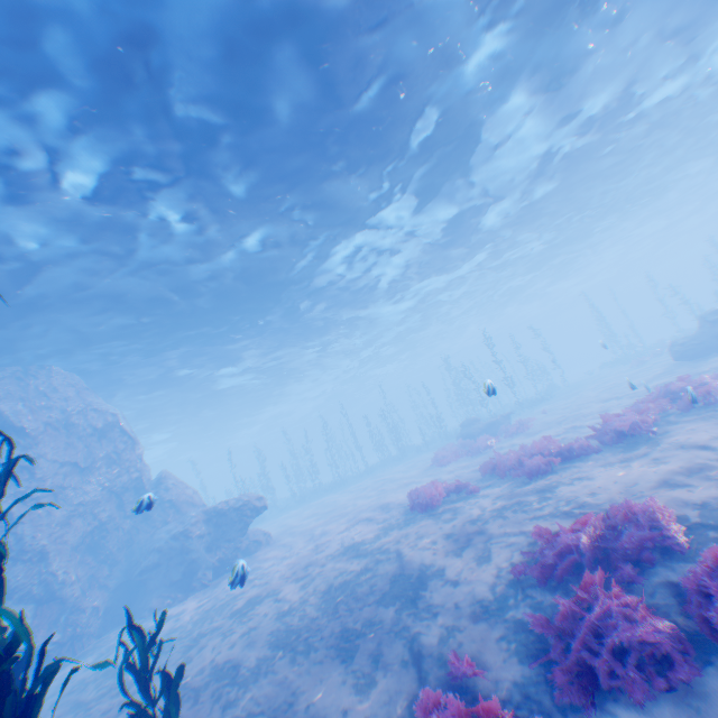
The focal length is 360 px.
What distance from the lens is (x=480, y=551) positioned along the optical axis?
306 inches

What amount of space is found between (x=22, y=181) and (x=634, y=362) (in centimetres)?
3891

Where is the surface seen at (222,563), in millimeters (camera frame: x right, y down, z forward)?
(-6200, 9312, 16328)

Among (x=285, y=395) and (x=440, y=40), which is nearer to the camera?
(x=440, y=40)

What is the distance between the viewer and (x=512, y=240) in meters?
28.2

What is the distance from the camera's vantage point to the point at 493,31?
1098 centimetres

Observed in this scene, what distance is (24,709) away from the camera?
10.0 feet

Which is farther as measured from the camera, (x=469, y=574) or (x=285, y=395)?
(x=285, y=395)

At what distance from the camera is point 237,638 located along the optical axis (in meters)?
8.55

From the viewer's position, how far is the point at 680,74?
1677 cm

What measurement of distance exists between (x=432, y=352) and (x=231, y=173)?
55699 millimetres

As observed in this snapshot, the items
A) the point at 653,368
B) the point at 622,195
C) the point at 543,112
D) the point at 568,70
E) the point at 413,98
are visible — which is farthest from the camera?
the point at 622,195

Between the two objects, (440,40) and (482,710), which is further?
(440,40)

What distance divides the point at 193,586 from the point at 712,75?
34361 millimetres

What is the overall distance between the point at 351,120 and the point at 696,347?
22052mm

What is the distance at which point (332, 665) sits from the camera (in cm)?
655

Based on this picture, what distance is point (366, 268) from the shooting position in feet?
74.1

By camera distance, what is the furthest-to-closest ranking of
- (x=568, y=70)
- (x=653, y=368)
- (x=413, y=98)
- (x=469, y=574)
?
(x=653, y=368)
(x=568, y=70)
(x=413, y=98)
(x=469, y=574)

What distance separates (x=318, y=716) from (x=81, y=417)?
724 inches

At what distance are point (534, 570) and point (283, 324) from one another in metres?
22.1

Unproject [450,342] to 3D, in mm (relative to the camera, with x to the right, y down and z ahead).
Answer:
(15822, -2815, 62125)

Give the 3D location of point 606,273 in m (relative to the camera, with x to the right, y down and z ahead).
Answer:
(40.89, -14.19, 59.34)

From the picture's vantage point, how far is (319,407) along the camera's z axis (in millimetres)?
72562
